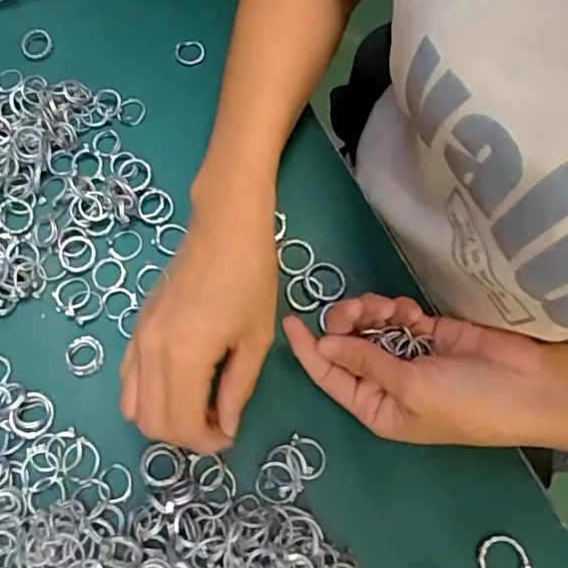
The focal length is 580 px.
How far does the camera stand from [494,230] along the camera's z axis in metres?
0.253

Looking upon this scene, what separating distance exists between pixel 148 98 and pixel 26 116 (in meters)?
0.089

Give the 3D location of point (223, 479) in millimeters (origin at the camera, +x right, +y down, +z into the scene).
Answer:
(-35, 107, 333)

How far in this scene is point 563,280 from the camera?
227 mm

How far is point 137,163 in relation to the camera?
38.2 centimetres

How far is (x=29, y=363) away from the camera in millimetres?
350

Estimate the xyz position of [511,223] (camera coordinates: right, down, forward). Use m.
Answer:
(0.089, -0.025, 0.238)

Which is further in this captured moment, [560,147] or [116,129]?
[116,129]

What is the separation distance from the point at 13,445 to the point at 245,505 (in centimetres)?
13.6

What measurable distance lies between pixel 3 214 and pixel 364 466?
0.920ft

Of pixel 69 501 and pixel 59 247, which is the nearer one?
pixel 69 501

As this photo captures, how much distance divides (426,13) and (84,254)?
0.250 m

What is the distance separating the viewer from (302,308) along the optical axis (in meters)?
0.363

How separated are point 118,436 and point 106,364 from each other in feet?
0.138

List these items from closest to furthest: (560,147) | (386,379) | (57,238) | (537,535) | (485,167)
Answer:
(560,147) → (485,167) → (386,379) → (537,535) → (57,238)

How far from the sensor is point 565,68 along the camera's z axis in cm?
19.9

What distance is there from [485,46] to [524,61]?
15 millimetres

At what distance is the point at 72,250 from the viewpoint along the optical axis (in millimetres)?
367

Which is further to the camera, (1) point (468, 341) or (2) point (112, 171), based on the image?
(2) point (112, 171)

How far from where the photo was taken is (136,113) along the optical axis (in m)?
0.400

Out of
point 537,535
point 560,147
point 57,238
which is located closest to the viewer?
point 560,147

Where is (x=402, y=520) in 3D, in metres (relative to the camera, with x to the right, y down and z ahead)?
(0.064, 0.130, 0.350)

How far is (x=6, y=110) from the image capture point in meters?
0.395
